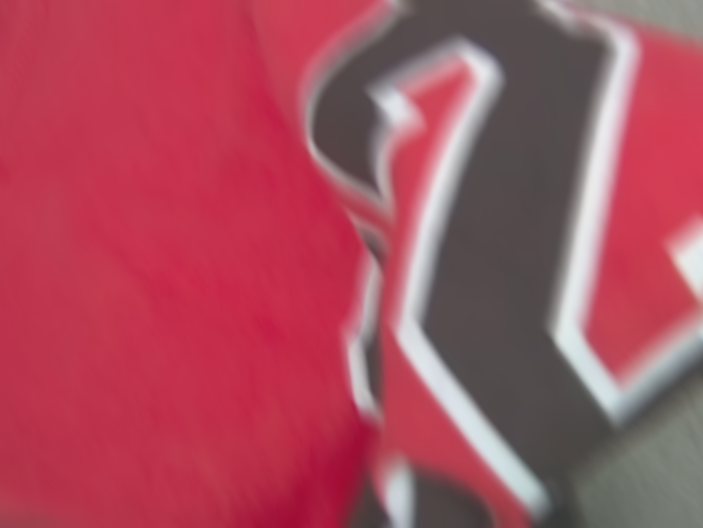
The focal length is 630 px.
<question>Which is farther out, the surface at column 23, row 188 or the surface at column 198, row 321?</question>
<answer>surface at column 23, row 188</answer>
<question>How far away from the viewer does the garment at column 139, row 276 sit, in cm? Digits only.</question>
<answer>16.6</answer>
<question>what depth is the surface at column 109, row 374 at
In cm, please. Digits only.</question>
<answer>16.4</answer>
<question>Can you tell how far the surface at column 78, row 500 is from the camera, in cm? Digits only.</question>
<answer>16.1</answer>
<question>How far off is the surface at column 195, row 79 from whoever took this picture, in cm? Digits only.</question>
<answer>16.6</answer>
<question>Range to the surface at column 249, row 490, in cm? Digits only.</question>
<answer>14.5</answer>
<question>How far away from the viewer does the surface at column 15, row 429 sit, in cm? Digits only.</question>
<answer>17.0</answer>
